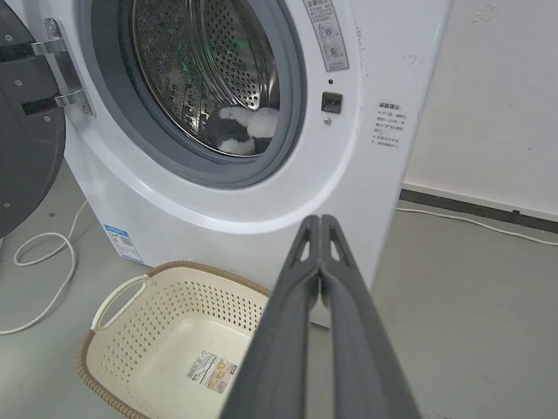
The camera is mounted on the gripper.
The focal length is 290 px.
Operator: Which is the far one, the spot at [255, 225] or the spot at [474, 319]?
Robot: spot at [474, 319]
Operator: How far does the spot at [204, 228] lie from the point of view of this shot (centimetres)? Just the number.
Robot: 52.6
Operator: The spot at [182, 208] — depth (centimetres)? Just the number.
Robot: 54.3
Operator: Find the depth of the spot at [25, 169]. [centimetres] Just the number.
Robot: 46.3
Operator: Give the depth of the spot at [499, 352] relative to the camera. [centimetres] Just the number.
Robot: 53.6
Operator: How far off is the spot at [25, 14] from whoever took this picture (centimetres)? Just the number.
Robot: 40.4
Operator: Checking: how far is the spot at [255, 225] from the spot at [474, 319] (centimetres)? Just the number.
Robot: 54.2
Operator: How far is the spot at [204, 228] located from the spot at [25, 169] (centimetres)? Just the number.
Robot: 27.9
